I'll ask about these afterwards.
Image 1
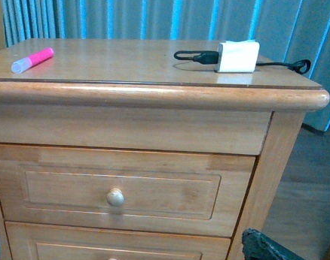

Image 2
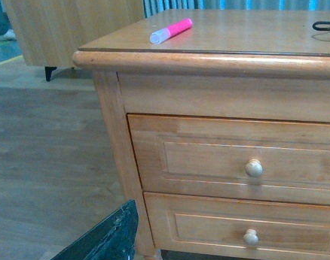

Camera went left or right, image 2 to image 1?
right
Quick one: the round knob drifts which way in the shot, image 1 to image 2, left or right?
right
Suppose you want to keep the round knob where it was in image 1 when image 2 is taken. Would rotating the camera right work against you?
no
